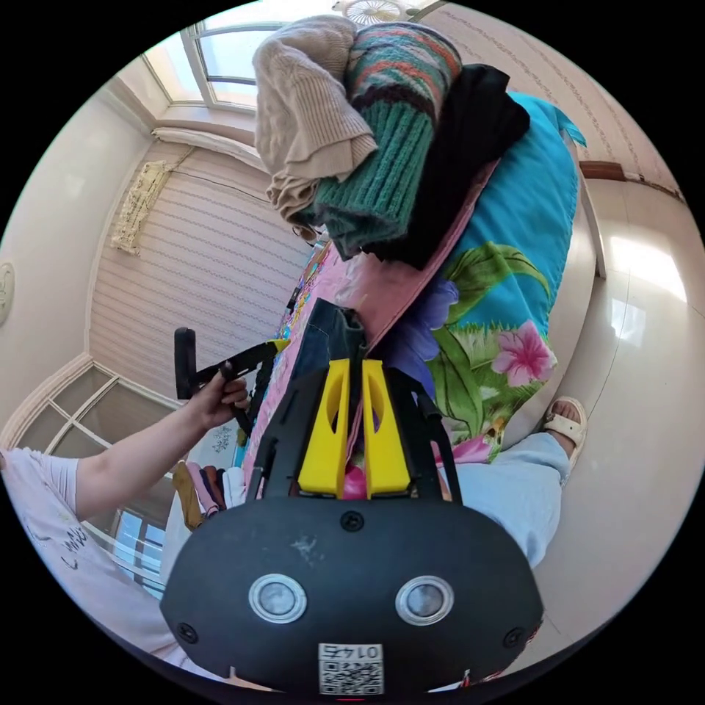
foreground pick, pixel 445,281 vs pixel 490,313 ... pixel 490,313
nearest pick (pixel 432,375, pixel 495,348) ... pixel 495,348
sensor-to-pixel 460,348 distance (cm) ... 15.7
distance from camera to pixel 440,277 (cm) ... 16.5
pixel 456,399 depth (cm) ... 16.5
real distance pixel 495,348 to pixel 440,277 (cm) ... 7.7
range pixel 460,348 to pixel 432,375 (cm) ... 3.4
